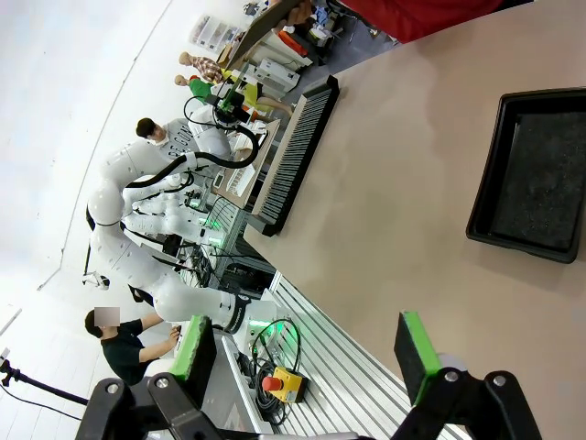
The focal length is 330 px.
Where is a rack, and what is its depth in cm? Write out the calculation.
Pixel: (298, 151)
Opposite edges: (262, 232), (326, 78)
Size in pixels = √((326 - 262)² + (232 - 78)²) = 167 px
Real size ≈ 46.3 cm
Depth = focal length × real size / size in pixels = 330 × 46.3 / 167 = 91.5 cm
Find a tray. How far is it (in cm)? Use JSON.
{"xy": [531, 179], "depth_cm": 29.0}
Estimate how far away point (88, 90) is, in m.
4.027
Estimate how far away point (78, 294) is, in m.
4.165
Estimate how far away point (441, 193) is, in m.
0.421
